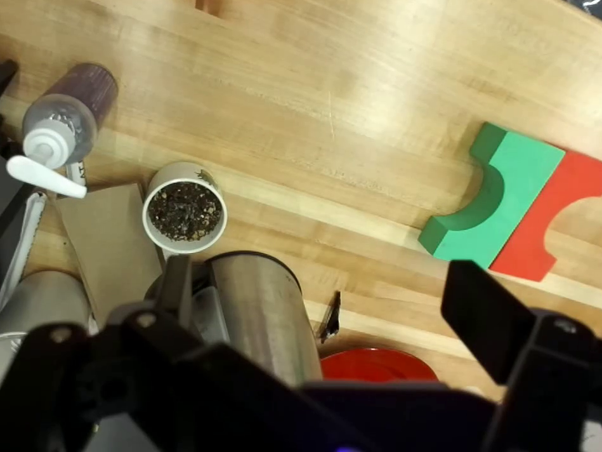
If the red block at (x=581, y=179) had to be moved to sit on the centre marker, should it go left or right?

left

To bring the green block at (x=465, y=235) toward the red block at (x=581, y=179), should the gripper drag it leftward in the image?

no

